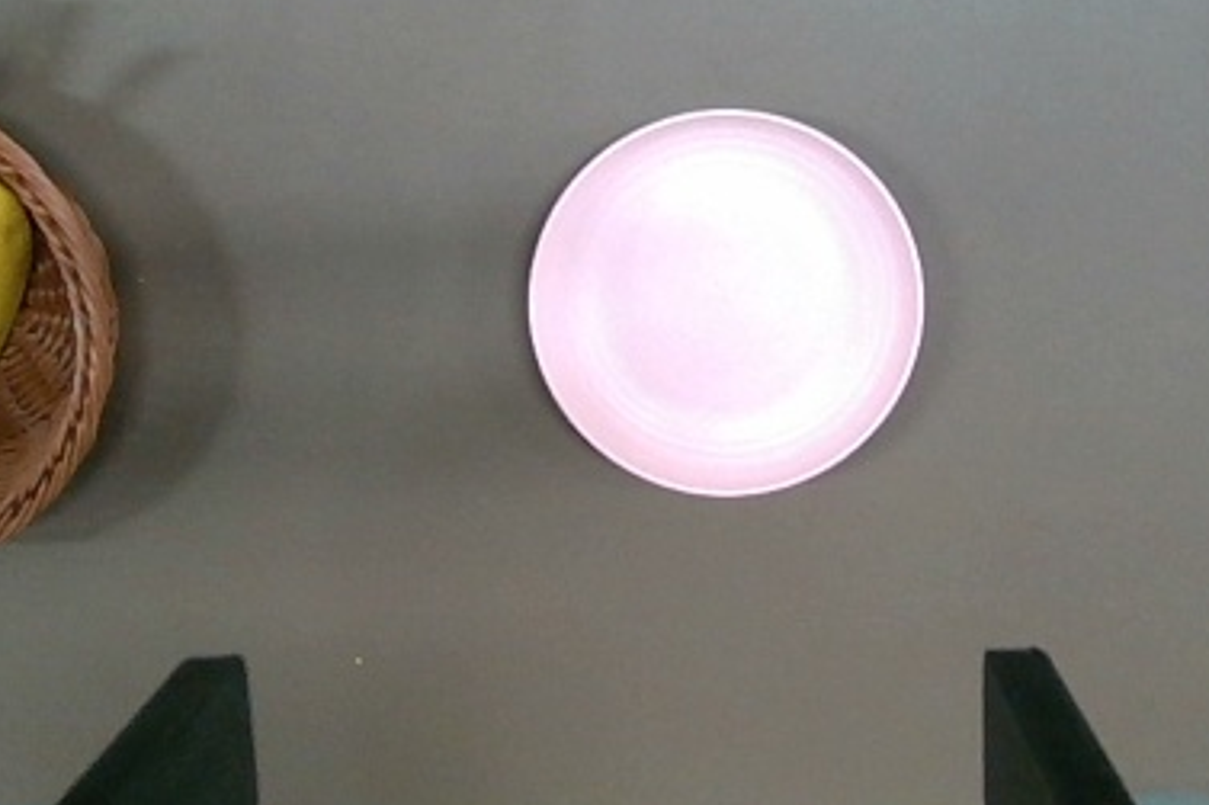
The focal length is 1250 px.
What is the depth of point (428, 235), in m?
0.640
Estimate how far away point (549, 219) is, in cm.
61.5
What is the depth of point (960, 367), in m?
0.643
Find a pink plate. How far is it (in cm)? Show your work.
Pixel: (726, 303)
Opposite edges: (527, 303), (925, 303)
Size in pixels = 925 − 527 = 398 px
Real size ≈ 19.8 cm
Depth = focal length × real size / size in pixels = 1250 × 19.8 / 398 = 62.2 cm
